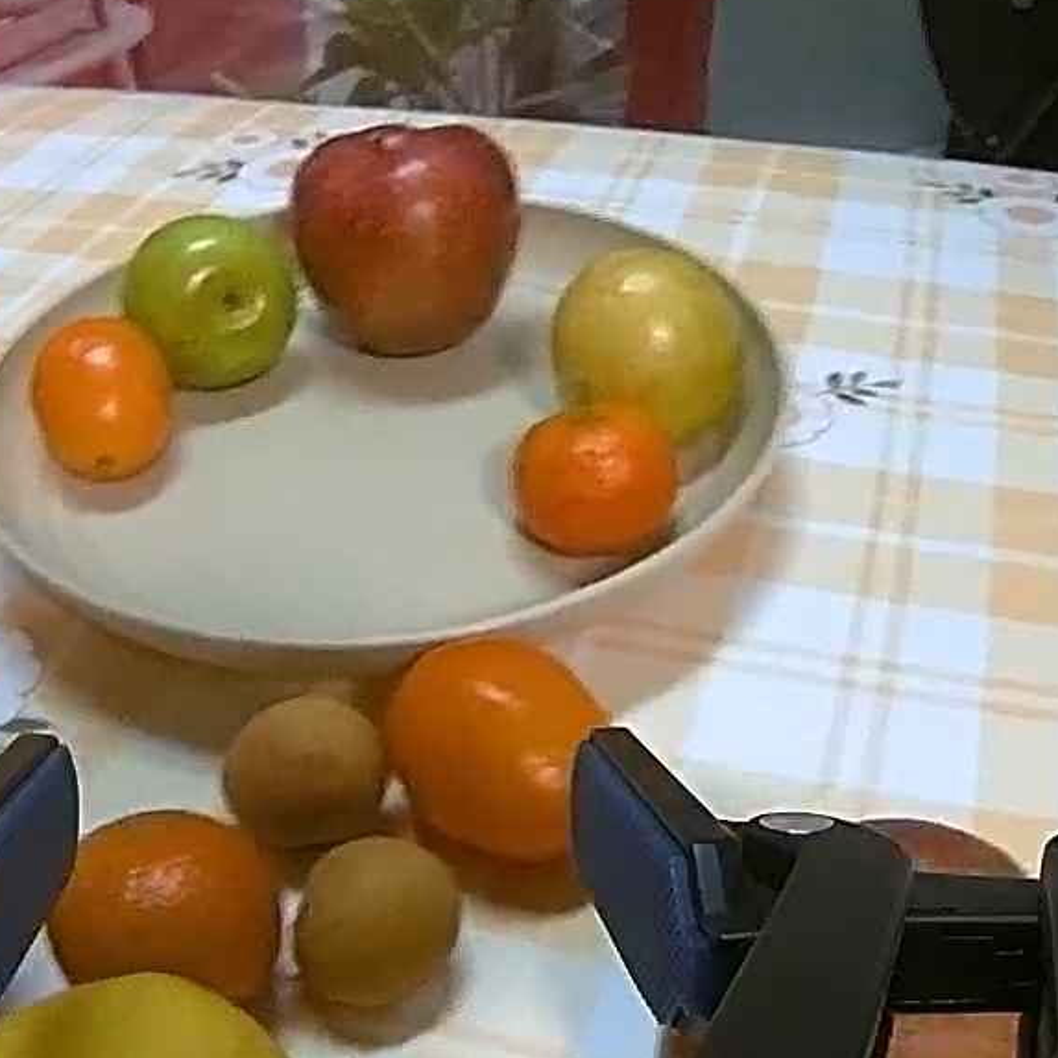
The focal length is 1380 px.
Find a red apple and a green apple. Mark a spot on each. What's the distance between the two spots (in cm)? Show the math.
Red apple: at (403, 216), depth ≈ 33.8 cm
Green apple: at (207, 283), depth ≈ 34.5 cm
Offset in the image plane ≈ 5.1 cm
Depth offset = 34.5 - 33.8 = 0.7 cm
Total distance = √(offset in the image plane² + depth offset²) = √(5.1² + 0.7²) = 5.1 cm
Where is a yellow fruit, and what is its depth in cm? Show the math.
Pixel: (649, 333)
Edges: (558, 303), (741, 373)
Span in pixels = √((741 - 558)² + (373 - 303)²) = 196 px
Real span ≈ 4.5 cm
Distance = focal length × real span / span in pixels = 1380 × 4.5 / 196 = 31.7 cm
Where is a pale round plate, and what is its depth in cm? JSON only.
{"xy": [320, 516], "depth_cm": 32.0}
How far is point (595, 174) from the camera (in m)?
0.48
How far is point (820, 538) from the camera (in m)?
0.30
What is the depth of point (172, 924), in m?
0.20
